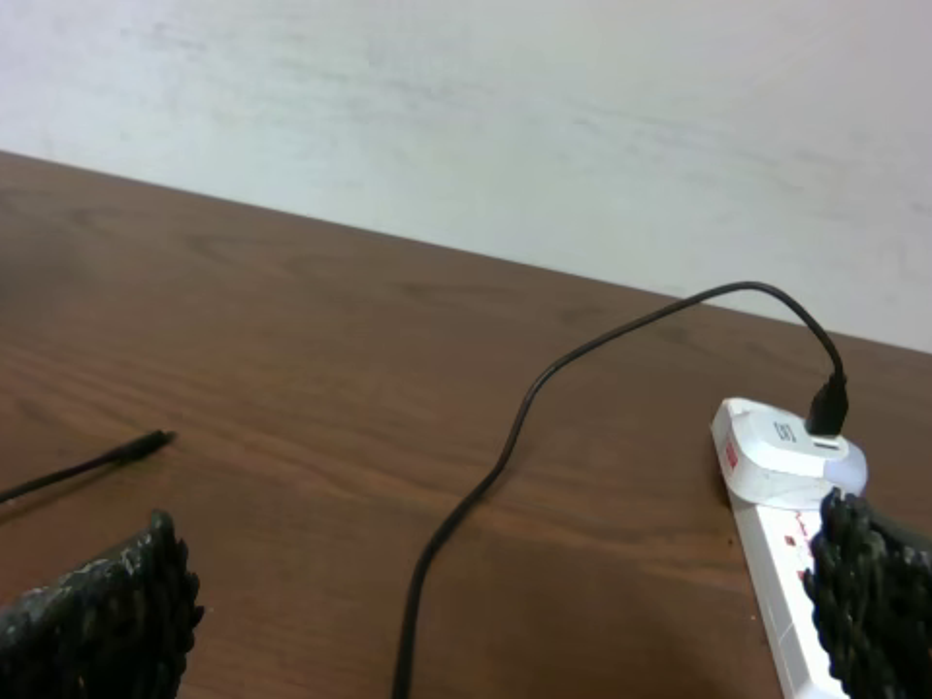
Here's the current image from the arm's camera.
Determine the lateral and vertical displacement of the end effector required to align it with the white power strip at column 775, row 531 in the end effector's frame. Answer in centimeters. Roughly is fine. 15 cm to the right and 15 cm down
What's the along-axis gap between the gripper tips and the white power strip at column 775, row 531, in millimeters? ~182 mm
